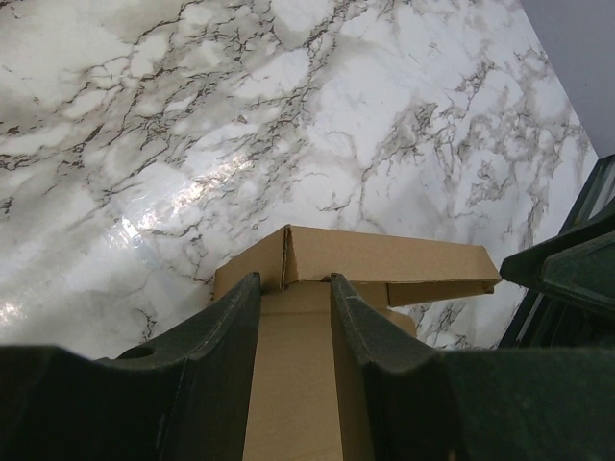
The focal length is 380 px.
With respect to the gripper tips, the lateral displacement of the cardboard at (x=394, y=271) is 4.4 cm to the right.
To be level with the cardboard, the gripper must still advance 1.3 cm.
